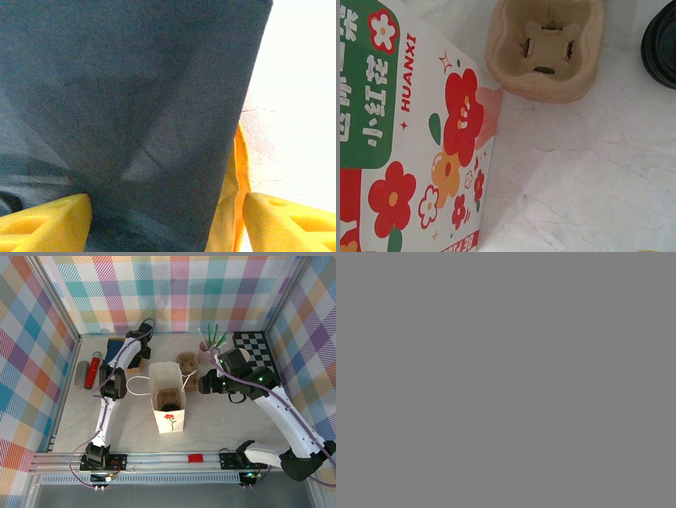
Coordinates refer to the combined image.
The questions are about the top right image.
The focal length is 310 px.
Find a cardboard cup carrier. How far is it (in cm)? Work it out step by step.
Position in the image: (545, 40)
Edges: (492, 17), (602, 35)
Size in the image = sqrt((602 - 492)^2 + (35 - 17)^2) = 111 px
Actual size: about 10.6 cm
Depth = focal length * actual size / size in the image = 310 * 10.6 / 111 = 29.6 cm
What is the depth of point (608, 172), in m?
0.341
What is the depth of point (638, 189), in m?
0.331
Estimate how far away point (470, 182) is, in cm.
32.2
